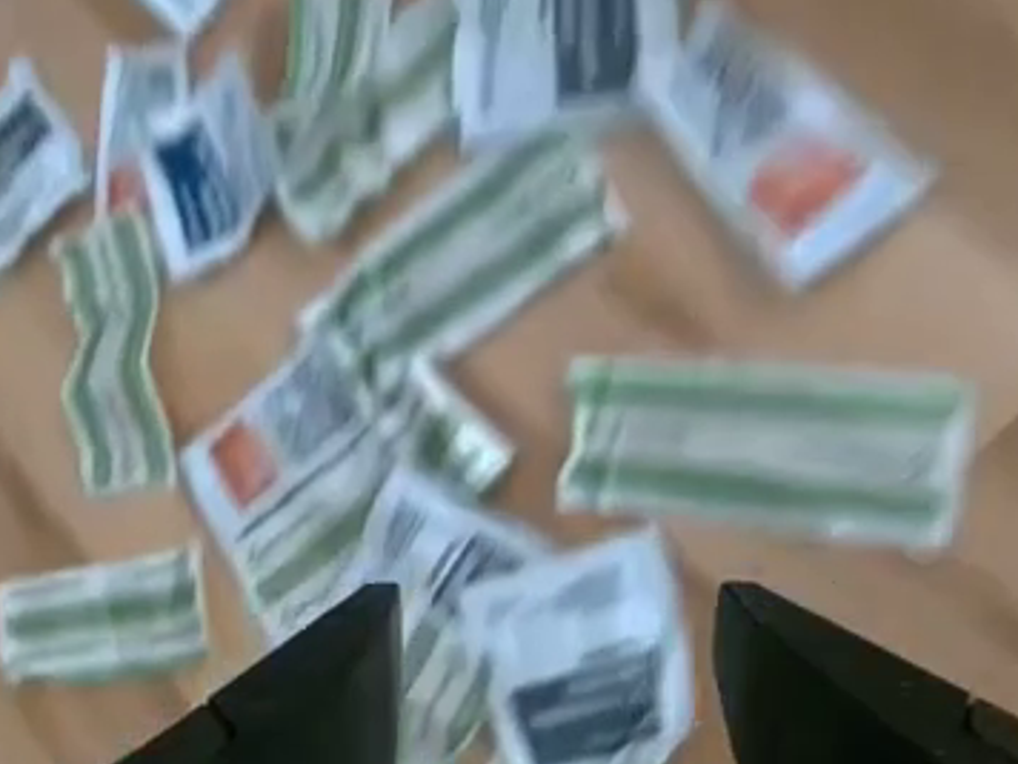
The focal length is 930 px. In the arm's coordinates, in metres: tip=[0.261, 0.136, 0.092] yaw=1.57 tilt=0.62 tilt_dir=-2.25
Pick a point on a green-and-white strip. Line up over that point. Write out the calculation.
Green-and-white strip: at (762, 450)
Spot straight below the gripper: (764, 548)
Error right in the picture ≈ 0.000 m
Error up in the picture ≈ 0.021 m
Picture right, in the arm's axes = (cos(yaw), sin(yaw)) = (cos(1.57), sin(1.57)) = (0.001, 1.000)
Picture up, in the arm's axes = (-sin(yaw), cos(yaw)) = (-1.000, 0.001)
Move = error right × picture right + error up × picture up = 0.000 × (0.001, 1.000) + 0.021 × (-1.000, 0.001) = (-0.021, 0.000) m
Target = tip + move = (0.261, 0.136) + (-0.021, 0.000) = (0.240, 0.136) m
Length of the move = √((-0.021)² + 0.000²) = 0.021 m
Lined up already (within 0.02 m)? 0.021 ≥ 0.02, so no
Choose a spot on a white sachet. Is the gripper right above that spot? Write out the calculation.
White sachet: at (573, 668)
Spot straight below the gripper: (764, 548)
Error right in the picture ≈ -0.042 m
Error up in the picture ≈ -0.029 m
Picture right, in the arm's axes = (cos(yaw), sin(yaw)) = (cos(1.57), sin(1.57)) = (0.001, 1.000)
Picture up, in the arm's axes = (-sin(yaw), cos(yaw)) = (-1.000, 0.001)
Move = error right × picture right + error up × picture up = -0.042 × (0.001, 1.000) + (-0.029) × (-1.000, 0.001) = (0.029, -0.042) m
Target = tip + move = (0.261, 0.136) + (0.029, -0.042) = (0.290, 0.094) m
Length of the move = √(0.029² + (-0.042)²) = 0.051 m
Lined up (within 0.02 m)? 0.051 ≥ 0.02, so no
